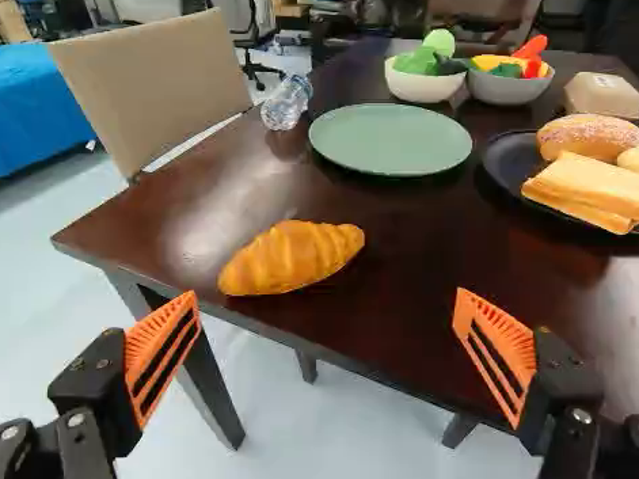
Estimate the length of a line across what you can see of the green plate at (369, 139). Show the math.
Actual size ≈ 25.3 cm
Edge pixels: (310, 139), (471, 139)
Apparent size = 471 − 310 = 161 px
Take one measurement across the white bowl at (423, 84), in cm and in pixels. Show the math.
Actual size ≈ 13.9 cm
Edge pixels: (386, 75), (454, 92)
Apparent size = √((454 − 386)² + (92 − 75)²) = 70 px
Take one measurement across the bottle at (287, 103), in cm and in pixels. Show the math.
Actual size ≈ 5.5 cm
Edge pixels: (275, 91), (299, 115)
Apparent size = √((299 − 275)² + (115 − 91)²) = 34 px
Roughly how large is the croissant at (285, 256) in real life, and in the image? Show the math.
Actual size ≈ 13.9 cm
Edge pixels: (219, 280), (359, 230)
Apparent size = √((359 − 219)² + (280 − 230)²) = 149 px
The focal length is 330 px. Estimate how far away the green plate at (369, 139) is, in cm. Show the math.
Depth = focal length × actual size ÷ apparent size = 330 × 25.3 ÷ 161 = 51.9 cm
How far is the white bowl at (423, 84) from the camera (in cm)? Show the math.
Depth = focal length × actual size ÷ apparent size = 330 × 13.9 ÷ 70 = 65.5 cm
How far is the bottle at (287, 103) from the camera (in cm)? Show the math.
Depth = focal length × actual size ÷ apparent size = 330 × 5.5 ÷ 34 = 53.4 cm
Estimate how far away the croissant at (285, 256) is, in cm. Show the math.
Depth = focal length × actual size ÷ apparent size = 330 × 13.9 ÷ 149 = 30.8 cm
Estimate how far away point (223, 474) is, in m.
0.760
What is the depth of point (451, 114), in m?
0.630
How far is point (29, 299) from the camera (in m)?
1.137
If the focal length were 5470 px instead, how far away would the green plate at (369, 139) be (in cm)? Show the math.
Depth = focal length × actual size ÷ apparent size = 5470 × 25.3 ÷ 161 = 859.6 cm
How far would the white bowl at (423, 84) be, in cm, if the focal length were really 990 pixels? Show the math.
Depth = focal length × actual size ÷ apparent size = 990 × 13.9 ÷ 70 = 196.6 cm
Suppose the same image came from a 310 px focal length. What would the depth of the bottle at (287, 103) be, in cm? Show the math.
Depth = focal length × actual size ÷ apparent size = 310 × 5.5 ÷ 34 = 50.1 cm
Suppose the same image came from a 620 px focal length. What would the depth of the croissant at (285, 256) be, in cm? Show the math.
Depth = focal length × actual size ÷ apparent size = 620 × 13.9 ÷ 149 = 57.8 cm
